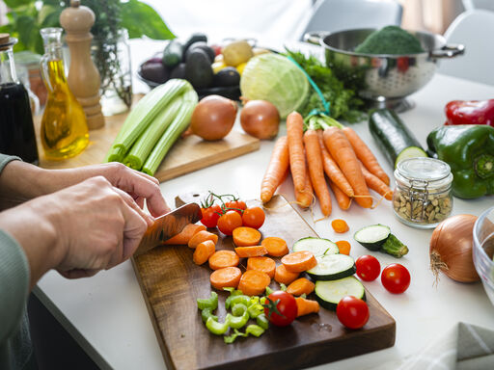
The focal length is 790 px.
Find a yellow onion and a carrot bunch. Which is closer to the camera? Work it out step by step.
Yellow onion: at (453, 249), depth: about 97.1 cm
Carrot bunch: at (324, 165), depth: about 121.3 cm
Compare the depths: 97.1 < 121.3
Closer: yellow onion
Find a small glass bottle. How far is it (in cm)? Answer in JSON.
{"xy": [60, 104], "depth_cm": 125.2}
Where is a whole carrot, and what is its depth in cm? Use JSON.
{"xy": [316, 171], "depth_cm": 119.0}
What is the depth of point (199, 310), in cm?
92.5
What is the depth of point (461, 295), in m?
0.972
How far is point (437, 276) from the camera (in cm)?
98.8
